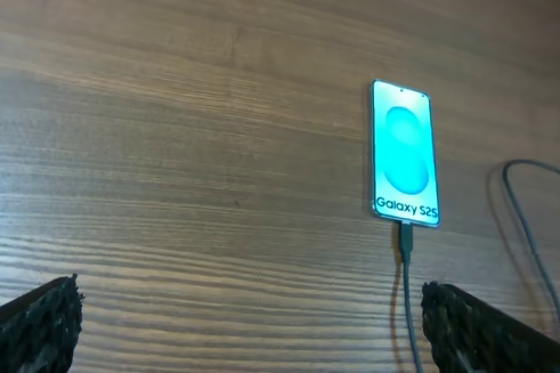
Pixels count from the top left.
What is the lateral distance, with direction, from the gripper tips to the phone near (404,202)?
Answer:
13.4 centimetres right
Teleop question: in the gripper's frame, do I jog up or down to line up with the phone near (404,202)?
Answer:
down
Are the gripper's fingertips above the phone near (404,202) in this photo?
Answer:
no
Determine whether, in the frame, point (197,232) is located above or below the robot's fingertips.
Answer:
above
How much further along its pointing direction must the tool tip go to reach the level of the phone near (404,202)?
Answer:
about 22.3 centimetres
